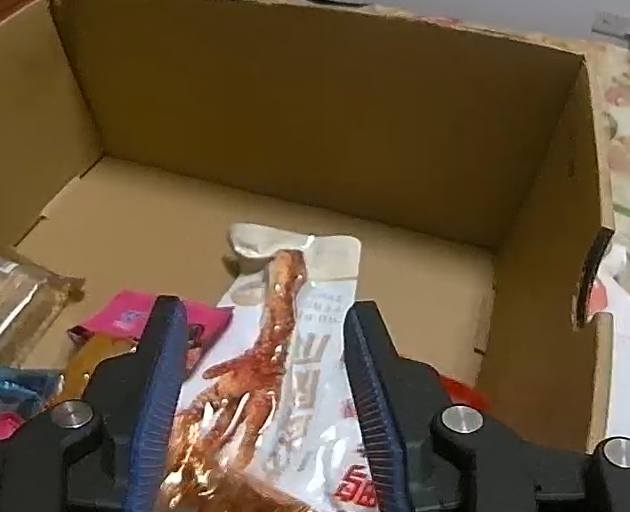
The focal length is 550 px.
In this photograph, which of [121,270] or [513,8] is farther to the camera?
[513,8]

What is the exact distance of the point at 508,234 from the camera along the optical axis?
0.280 metres

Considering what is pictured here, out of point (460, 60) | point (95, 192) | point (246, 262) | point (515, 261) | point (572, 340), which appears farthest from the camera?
point (95, 192)

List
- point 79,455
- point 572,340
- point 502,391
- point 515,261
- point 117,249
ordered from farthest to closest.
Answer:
point 117,249 → point 515,261 → point 502,391 → point 572,340 → point 79,455

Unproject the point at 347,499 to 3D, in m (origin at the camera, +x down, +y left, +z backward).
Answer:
(0.094, -0.014, -0.196)

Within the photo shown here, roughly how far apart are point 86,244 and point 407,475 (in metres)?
0.275

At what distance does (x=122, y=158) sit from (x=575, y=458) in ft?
1.115

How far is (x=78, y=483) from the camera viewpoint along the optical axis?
0.069 m

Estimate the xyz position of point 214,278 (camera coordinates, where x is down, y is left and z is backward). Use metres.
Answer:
(0.012, 0.053, -0.289)

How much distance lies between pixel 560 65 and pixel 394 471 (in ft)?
0.644

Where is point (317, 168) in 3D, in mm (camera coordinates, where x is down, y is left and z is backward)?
(-48, -1, -300)

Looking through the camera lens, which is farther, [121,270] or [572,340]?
[121,270]

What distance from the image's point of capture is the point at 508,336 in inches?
8.47

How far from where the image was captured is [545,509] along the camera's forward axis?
73 mm

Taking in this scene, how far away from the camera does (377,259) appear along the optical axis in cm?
29.4

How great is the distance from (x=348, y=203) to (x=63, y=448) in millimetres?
252

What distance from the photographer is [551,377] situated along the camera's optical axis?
14.3cm

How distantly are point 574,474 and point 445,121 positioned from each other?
201 millimetres

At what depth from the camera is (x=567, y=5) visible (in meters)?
1.630

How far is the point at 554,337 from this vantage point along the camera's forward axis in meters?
0.153

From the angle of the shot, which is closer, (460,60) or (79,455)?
(79,455)

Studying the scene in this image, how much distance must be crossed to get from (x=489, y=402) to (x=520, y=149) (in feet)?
0.387

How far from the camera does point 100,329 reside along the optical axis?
25.9cm
